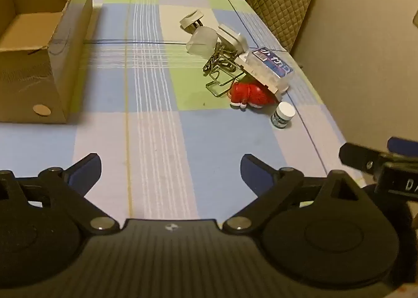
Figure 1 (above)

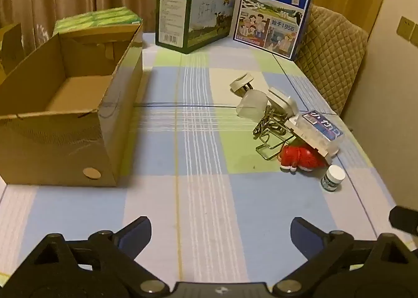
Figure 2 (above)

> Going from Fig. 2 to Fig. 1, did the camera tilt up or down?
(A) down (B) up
(A)
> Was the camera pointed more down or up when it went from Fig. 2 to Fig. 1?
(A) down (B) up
(A)
